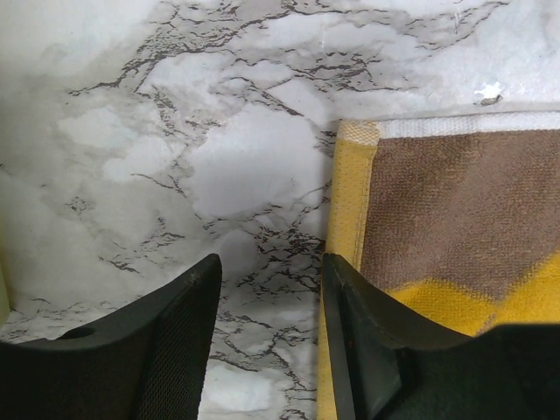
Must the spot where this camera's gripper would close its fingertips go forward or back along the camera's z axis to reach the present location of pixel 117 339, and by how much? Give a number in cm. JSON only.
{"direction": "back", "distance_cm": 8.3}

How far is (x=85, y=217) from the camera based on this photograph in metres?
0.150

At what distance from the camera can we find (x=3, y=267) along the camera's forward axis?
155 mm

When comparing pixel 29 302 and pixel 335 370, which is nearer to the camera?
pixel 335 370

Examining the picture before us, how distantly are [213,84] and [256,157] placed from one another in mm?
31

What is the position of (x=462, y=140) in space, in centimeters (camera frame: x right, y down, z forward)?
(6.9, -2.6, 14.2)

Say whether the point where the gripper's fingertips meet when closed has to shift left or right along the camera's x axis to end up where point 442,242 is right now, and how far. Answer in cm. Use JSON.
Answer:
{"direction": "right", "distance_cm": 7.0}

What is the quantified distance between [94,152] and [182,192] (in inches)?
1.39

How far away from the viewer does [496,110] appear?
141 mm

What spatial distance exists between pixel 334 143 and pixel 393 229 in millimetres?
42

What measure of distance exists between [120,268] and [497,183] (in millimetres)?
155

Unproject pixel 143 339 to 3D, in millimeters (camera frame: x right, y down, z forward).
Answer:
(-25, 24, 70)

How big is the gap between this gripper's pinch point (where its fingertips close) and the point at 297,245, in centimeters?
1.3

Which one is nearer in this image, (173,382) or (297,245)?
(173,382)

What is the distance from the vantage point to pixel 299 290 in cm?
16.0

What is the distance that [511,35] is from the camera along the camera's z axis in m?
0.135

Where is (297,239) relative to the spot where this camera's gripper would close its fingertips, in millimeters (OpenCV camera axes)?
(10, -8, 5)

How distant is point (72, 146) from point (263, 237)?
80mm

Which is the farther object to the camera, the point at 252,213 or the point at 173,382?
the point at 252,213

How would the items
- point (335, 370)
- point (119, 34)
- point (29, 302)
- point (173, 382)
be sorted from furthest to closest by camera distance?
1. point (29, 302)
2. point (119, 34)
3. point (335, 370)
4. point (173, 382)

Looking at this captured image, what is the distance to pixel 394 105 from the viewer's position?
141 millimetres

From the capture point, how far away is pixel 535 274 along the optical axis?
0.155 meters

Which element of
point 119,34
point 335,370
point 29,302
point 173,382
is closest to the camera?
point 173,382

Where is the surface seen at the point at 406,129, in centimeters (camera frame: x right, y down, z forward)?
(4.8, -3.1, 14.2)

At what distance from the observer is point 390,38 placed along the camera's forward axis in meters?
0.135

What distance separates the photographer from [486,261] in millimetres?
154
